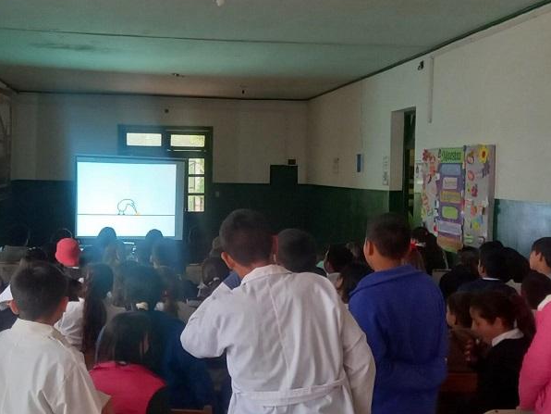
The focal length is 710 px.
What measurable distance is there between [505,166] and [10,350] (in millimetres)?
4281

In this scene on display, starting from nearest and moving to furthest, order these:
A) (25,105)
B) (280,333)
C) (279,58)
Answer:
(280,333), (279,58), (25,105)

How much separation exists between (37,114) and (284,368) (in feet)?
30.9

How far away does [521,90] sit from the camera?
16.6 ft

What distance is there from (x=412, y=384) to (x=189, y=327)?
709mm

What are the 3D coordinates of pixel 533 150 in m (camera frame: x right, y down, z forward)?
(1.76, -0.38, 4.92)

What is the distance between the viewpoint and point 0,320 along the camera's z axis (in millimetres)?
2835

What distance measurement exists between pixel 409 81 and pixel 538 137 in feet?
7.79

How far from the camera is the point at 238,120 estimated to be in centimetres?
1088

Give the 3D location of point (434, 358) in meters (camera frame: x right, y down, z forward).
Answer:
(0.48, 0.46, 2.17)

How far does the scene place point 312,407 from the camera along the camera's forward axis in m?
1.78

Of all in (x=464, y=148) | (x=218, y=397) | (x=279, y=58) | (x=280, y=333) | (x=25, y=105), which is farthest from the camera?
(x=25, y=105)

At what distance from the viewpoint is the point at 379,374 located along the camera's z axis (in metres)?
2.10

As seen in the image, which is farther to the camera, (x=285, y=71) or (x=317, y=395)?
(x=285, y=71)

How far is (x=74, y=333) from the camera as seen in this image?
2.97 m

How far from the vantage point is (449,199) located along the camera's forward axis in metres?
6.06

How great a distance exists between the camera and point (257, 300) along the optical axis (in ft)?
5.83

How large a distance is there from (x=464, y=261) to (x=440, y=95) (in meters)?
2.22

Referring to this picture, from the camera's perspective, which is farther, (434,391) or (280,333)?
(434,391)

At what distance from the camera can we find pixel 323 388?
5.85ft

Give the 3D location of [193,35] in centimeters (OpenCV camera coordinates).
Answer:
(-69, -145, 601)

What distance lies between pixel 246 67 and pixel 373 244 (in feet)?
19.1

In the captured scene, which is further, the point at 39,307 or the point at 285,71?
the point at 285,71
